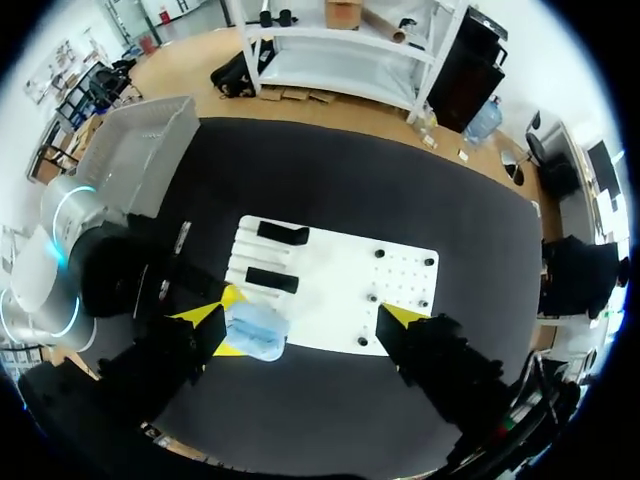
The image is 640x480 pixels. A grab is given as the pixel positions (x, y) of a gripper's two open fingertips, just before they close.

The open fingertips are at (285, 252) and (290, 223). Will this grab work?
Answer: Yes

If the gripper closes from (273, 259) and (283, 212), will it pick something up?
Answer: Yes

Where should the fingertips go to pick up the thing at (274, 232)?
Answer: [[281, 251], [288, 222]]

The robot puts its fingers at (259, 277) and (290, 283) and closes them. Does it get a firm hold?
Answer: No

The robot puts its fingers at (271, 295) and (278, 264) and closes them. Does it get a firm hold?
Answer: Yes

